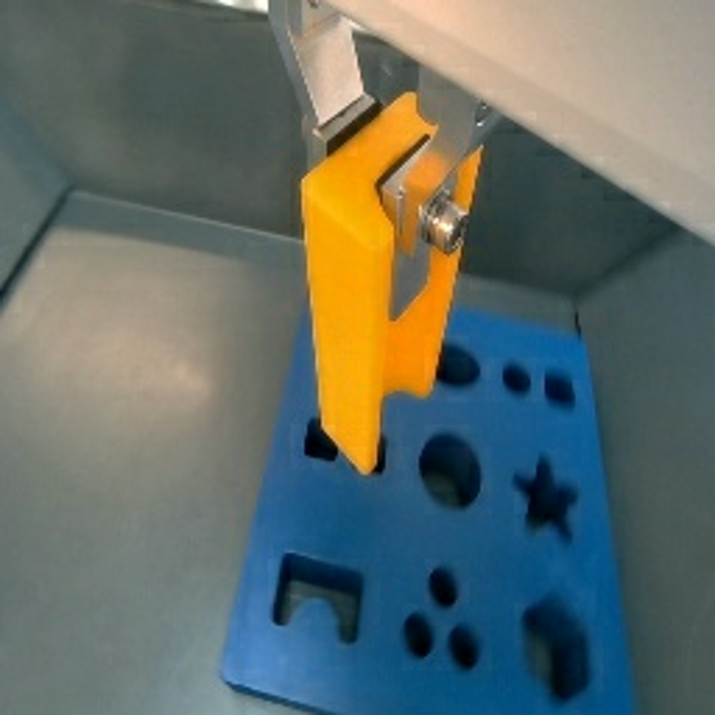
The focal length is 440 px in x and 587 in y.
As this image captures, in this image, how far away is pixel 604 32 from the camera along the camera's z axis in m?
0.06

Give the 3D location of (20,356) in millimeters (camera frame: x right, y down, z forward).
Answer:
(-281, -1, 369)

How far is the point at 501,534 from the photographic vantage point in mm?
279

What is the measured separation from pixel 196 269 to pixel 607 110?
40.9cm

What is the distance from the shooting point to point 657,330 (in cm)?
35.2

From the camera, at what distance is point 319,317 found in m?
0.14

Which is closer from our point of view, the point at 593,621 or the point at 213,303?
the point at 593,621

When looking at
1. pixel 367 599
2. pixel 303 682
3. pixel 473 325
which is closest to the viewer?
pixel 303 682

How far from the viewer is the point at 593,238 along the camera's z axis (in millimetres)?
396

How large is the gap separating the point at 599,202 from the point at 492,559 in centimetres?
25.7

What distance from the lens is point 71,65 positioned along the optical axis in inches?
15.04

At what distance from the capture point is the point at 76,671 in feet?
0.90

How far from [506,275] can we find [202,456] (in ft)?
1.03

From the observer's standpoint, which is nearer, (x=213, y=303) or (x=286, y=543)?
(x=286, y=543)

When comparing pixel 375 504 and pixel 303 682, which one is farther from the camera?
pixel 375 504

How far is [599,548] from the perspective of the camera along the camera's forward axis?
0.28 meters

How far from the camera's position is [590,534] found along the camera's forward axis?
0.926 ft

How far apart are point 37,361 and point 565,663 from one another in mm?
437

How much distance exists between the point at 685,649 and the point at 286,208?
405mm

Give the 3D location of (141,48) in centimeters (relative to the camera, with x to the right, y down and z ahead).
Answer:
(-17.7, -19.7, 36.7)

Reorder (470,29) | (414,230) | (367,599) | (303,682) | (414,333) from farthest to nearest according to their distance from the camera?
(367,599) → (303,682) → (414,333) → (414,230) → (470,29)

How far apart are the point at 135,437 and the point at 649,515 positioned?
0.39 m

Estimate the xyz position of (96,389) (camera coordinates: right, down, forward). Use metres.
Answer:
(-0.211, 0.020, 0.361)
